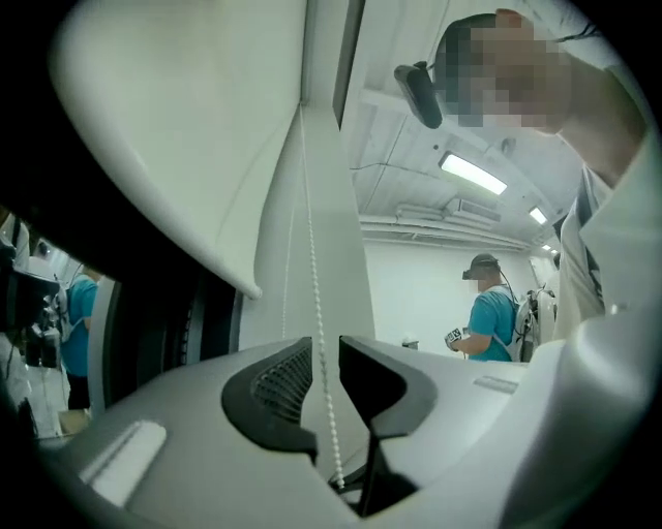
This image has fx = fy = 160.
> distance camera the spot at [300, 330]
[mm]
242 millimetres.
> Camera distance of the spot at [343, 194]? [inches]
15.1 inches.
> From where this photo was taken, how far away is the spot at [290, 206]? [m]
0.349 metres.
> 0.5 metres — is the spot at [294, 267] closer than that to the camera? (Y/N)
Y.
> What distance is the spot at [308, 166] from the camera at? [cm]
42.3 centimetres.
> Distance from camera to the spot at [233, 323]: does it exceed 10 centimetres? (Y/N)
Y.
